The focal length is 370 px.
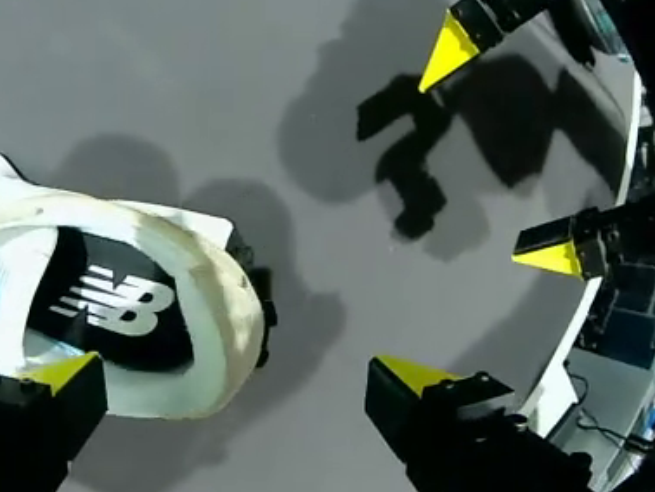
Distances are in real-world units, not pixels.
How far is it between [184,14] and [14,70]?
120mm

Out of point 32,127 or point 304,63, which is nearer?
point 32,127

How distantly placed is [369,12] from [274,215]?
0.557ft

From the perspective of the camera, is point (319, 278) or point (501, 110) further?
point (501, 110)

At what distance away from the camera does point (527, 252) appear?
6.17 inches

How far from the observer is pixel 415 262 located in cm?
25.5

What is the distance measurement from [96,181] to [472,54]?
0.664 feet

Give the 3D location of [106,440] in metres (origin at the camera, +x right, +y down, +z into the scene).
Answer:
(-0.139, 0.134, 0.187)

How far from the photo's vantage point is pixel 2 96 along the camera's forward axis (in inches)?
5.82

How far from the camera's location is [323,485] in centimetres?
24.7

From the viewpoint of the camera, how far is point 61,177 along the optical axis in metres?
0.170

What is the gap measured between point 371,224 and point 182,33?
17.4cm

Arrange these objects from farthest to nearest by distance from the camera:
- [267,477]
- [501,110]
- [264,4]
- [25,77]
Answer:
[501,110] → [267,477] → [264,4] → [25,77]

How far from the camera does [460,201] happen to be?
0.878 ft

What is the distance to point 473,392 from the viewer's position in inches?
2.92

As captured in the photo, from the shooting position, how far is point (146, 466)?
197 millimetres

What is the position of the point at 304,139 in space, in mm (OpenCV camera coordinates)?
(-13, -66, 221)

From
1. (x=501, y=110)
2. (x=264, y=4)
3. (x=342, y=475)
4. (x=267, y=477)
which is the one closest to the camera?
(x=264, y=4)

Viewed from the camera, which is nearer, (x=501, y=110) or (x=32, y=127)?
(x=32, y=127)

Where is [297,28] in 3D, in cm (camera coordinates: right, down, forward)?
(-1.4, -14.5, 21.5)

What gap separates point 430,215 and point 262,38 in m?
0.167

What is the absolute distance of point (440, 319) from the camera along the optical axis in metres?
0.269

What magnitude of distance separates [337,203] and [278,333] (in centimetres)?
8.9
